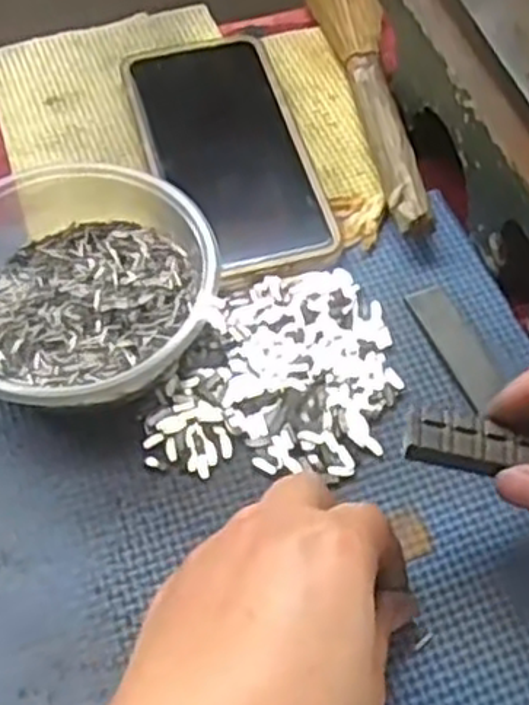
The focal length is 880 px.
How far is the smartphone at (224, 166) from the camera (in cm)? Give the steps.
Opposite edges: (182, 45), (272, 269)
Actual span parallel to the image plane ≈ 11.7 cm
Span in pixels = √((272 - 182)² + (269 - 45)²) = 241 px
Distance from the camera = focal length · actual span / span in pixels = 880 · 11.7 / 241 = 42.7 cm
